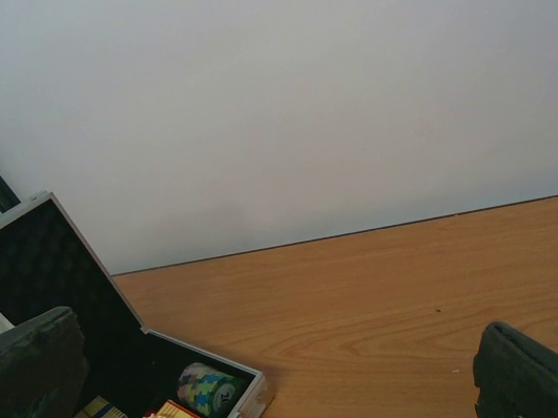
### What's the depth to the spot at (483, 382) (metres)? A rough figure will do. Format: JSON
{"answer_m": 0.09}

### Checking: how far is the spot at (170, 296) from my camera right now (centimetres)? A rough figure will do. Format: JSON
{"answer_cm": 63}

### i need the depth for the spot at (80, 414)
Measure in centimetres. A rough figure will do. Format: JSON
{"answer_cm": 43}

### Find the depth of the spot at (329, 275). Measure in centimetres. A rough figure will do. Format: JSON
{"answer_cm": 52}

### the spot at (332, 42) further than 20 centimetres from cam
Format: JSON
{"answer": true}

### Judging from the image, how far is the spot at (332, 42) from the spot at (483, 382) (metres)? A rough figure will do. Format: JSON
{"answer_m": 0.43}

